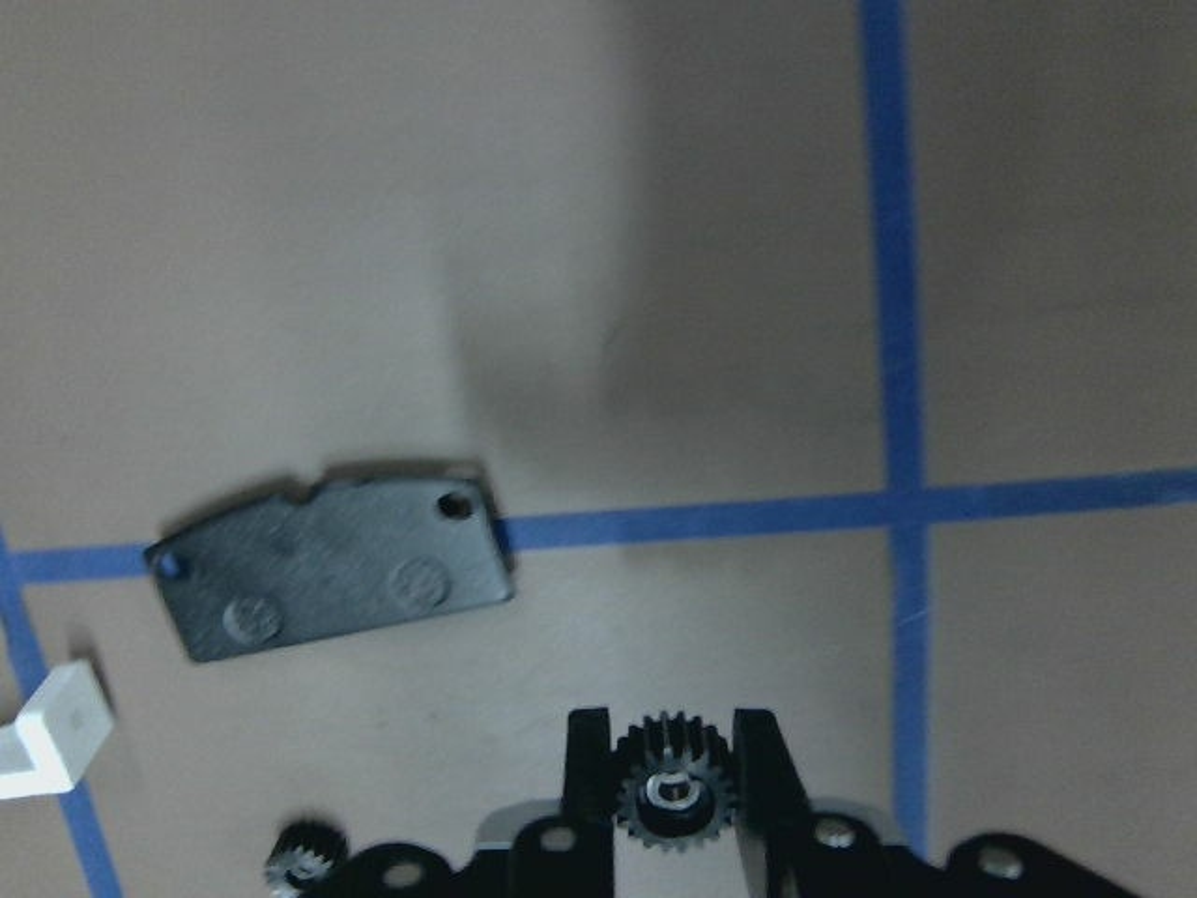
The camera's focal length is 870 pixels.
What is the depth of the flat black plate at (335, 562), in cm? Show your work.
Actual size ≈ 4.1 cm
Opposite edges: (313, 483), (345, 635)
Size in the image = √((345 − 313)² + (635 − 483)²) = 155 px
Distance = focal length × actual size / size in the image = 870 × 4.1 / 155 = 23.0 cm
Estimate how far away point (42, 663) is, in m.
0.240
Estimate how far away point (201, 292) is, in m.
0.209
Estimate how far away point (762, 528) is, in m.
0.226
